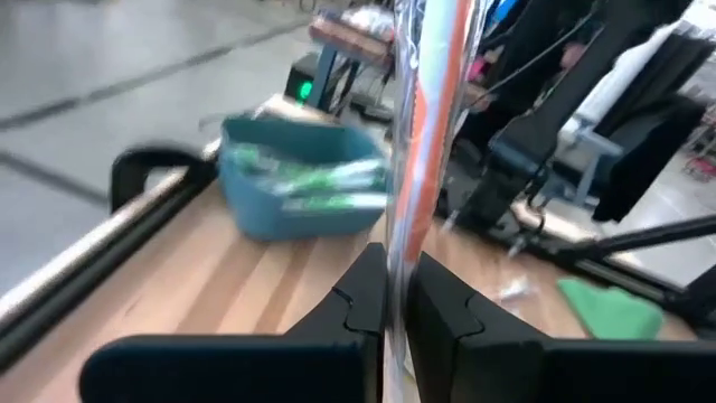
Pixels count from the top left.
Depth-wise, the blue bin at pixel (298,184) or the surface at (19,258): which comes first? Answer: Looks like the blue bin at pixel (298,184).
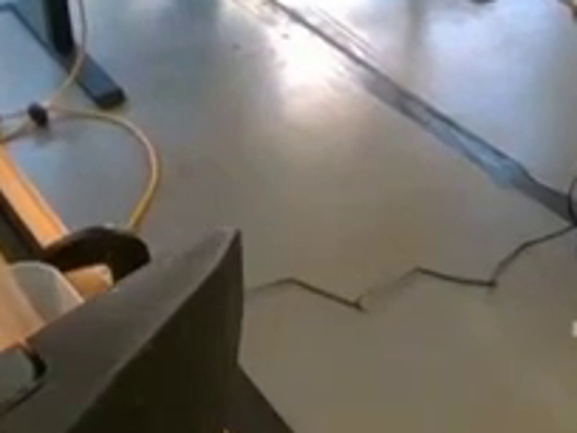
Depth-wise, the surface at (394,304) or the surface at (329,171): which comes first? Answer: Looks like the surface at (394,304).
